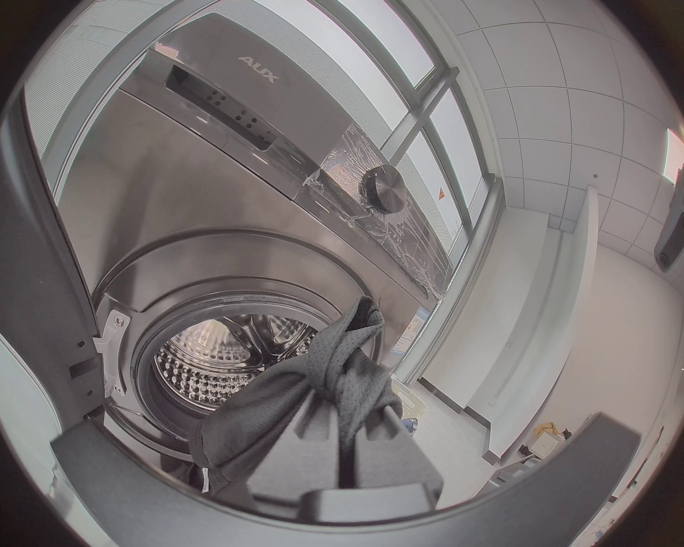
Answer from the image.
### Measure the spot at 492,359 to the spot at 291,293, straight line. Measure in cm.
254.8

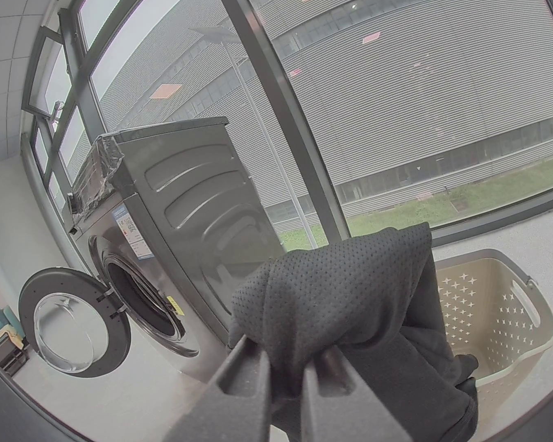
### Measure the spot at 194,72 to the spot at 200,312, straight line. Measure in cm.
113.0

